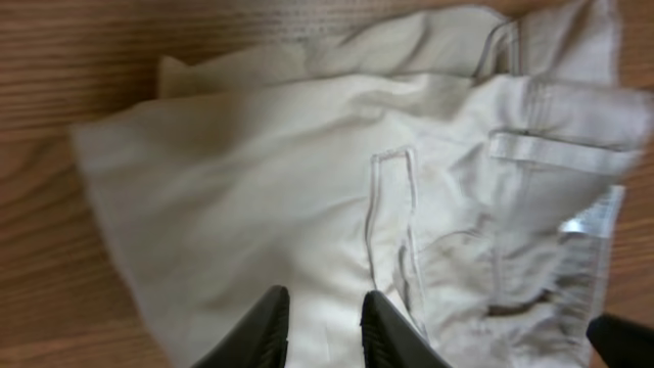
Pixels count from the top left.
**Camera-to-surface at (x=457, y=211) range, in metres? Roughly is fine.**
0.21

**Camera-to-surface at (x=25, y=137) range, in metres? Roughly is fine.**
0.17

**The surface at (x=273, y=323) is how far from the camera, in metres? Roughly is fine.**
0.07

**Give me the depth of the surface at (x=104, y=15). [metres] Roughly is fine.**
0.16

